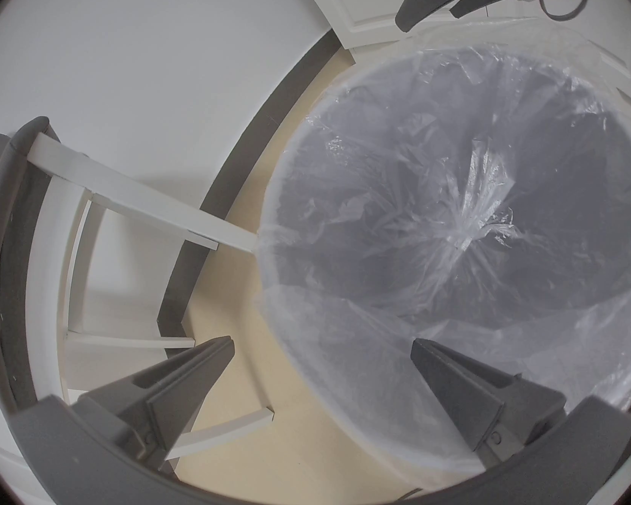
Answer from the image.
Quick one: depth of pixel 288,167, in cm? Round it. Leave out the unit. 12
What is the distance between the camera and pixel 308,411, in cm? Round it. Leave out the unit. 30
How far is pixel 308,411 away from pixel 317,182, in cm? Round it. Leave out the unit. 38
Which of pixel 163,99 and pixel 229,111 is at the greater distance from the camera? pixel 229,111
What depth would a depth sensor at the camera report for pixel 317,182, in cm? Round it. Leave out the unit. 13
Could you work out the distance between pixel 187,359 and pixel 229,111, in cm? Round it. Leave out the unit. 66
